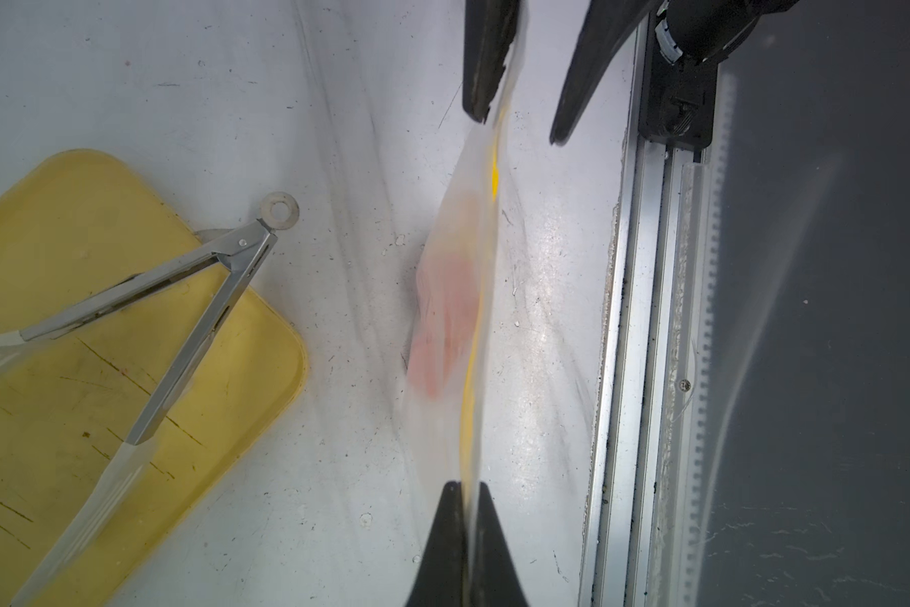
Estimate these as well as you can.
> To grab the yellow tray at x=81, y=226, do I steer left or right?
Looks like left.
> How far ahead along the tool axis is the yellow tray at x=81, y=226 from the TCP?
16.5 cm along the approach axis.
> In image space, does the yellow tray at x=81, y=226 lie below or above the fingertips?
In the frame, the yellow tray at x=81, y=226 is above the fingertips.
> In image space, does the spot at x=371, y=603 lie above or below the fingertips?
In the image, the spot at x=371, y=603 is below the fingertips.
